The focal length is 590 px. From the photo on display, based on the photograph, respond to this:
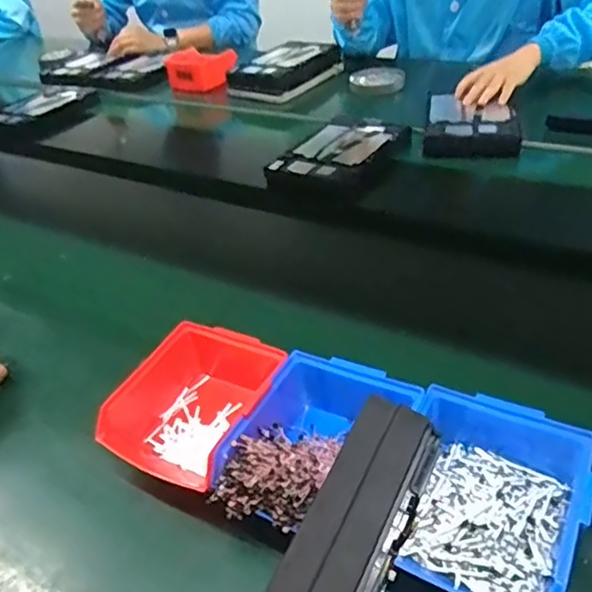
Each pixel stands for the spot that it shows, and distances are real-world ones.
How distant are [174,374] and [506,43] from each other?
107.9 centimetres

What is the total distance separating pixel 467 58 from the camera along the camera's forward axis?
1307mm

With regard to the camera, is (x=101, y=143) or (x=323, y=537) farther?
(x=101, y=143)

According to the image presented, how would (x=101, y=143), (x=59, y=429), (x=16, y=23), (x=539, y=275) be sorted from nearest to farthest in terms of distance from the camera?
(x=59, y=429)
(x=539, y=275)
(x=101, y=143)
(x=16, y=23)

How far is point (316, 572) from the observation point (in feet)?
0.530

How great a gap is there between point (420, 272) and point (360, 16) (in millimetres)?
660

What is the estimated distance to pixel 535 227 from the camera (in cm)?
77.3

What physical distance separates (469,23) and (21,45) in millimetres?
1576

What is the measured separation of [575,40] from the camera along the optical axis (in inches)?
41.01

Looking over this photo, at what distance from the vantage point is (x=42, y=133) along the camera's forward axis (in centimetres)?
132.2

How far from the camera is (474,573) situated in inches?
15.37

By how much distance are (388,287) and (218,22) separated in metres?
1.107

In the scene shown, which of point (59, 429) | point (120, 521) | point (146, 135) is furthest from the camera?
point (146, 135)

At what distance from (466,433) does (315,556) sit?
1.158ft

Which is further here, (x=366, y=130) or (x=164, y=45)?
(x=164, y=45)

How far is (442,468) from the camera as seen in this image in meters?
0.455

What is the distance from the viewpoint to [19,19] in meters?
2.044

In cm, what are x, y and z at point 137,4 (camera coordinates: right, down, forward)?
(-47.8, -88.0, 179.2)

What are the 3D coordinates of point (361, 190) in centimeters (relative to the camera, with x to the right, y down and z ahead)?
(10.0, -16.2, 91.2)

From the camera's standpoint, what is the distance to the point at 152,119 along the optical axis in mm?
1718

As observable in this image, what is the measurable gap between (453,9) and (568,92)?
1.080ft

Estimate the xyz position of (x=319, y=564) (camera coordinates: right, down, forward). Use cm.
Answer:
(0.7, 7.4, 16.3)

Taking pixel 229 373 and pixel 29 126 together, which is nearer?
pixel 229 373
